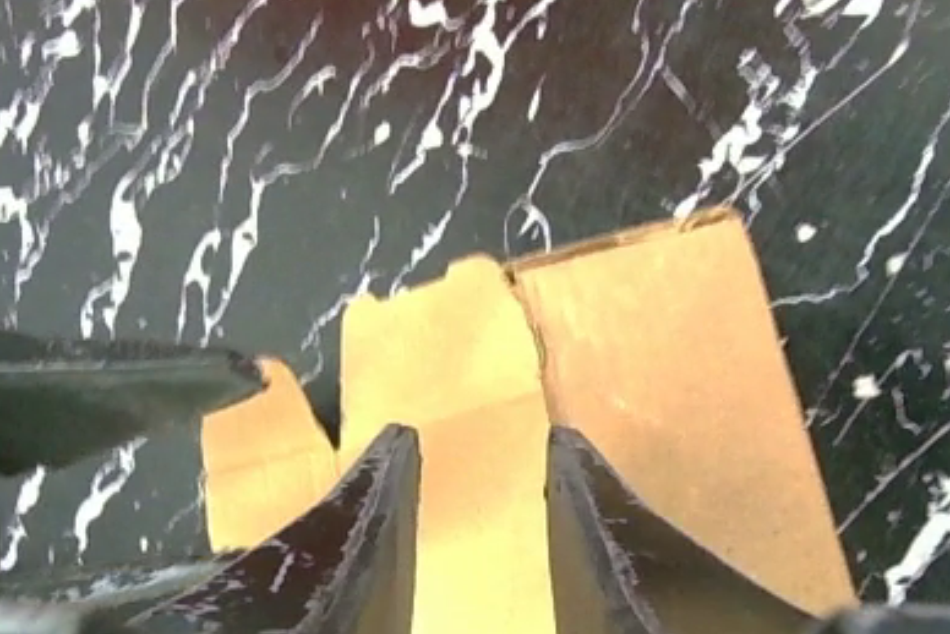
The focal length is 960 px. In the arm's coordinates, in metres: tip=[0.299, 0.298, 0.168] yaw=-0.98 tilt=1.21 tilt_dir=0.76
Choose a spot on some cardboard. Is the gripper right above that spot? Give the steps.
Cardboard: pixel (659, 346)
Where the gripper would land: (699, 532)
Error right in the picture ≈ 0.017 m, ignoring height (the point only appears left of the landing spot because of the viewpoint)
Error up in the picture ≈ 0.029 m
Picture right, in the arm's axes = (cos(yaw), sin(yaw)) = (cos(-0.98), sin(-0.98)) = (0.557, -0.830)
Picture up, in the arm's axes = (-sin(yaw), cos(yaw)) = (0.830, 0.557)
Move = error right × picture right + error up × picture up = 0.017 × (0.557, -0.830) + 0.029 × (0.830, 0.557) = (0.034, 0.002) m
Goal = tip + move = (0.299, 0.298) + (0.034, 0.002) = (0.333, 0.300) m
Length of the move = √(0.034² + 0.002²) = 0.034 m
Lined up (within 0.02 m)? 0.034 ≥ 0.02, so no
